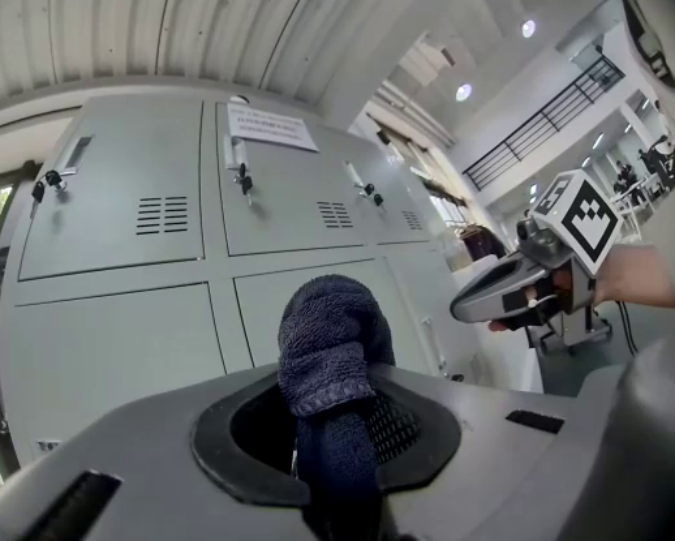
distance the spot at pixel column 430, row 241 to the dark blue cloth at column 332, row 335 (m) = 0.584
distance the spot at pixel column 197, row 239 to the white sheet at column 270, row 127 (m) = 0.356
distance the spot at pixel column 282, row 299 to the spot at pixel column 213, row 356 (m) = 0.110
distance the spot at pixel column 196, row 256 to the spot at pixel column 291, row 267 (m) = 0.130
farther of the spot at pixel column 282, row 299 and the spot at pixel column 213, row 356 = spot at pixel column 282, row 299
